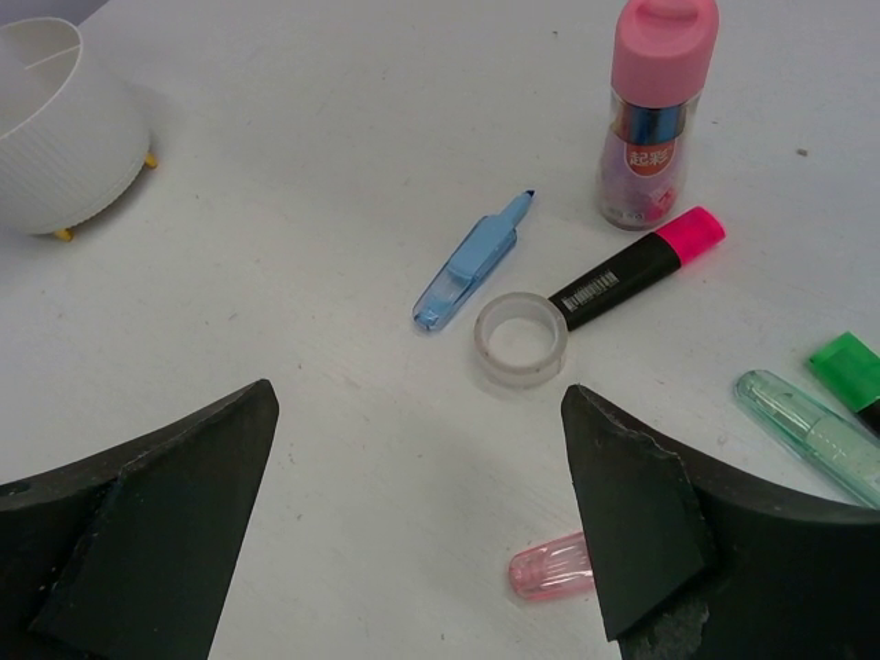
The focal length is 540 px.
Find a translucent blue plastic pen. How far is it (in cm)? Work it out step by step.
Pixel: (490, 239)
Opposite edges: (460, 244), (491, 271)
Span in the image = sqrt((491 - 460)^2 + (271 - 244)^2) = 41 px
Actual span: about 2.6 cm
Distance = focal length * actual span / span in the image = 540 * 2.6 / 41 = 34.2 cm
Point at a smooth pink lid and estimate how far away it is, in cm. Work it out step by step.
Pixel: (664, 40)
Opposite edges: (613, 54), (711, 54)
Span in the image = 711 - 613 = 98 px
Actual span: about 4.0 cm
Distance = focal length * actual span / span in the image = 540 * 4.0 / 98 = 22.0 cm
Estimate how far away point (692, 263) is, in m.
0.309
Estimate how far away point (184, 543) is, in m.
0.098
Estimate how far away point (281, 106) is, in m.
0.451
